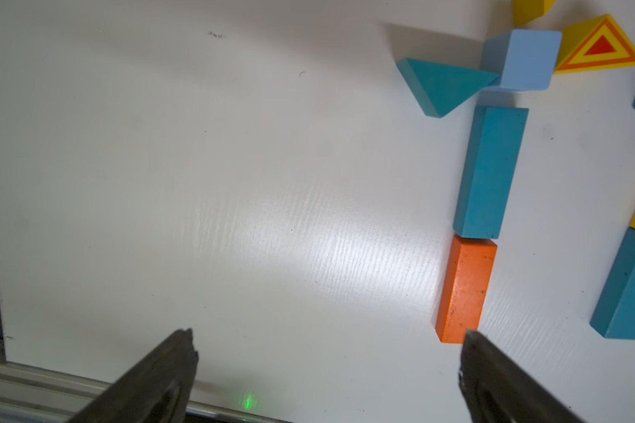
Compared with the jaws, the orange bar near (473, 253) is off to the right.
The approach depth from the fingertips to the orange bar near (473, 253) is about 0.11m.
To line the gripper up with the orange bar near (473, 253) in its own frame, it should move 0.11m to the right and 0.05m down.
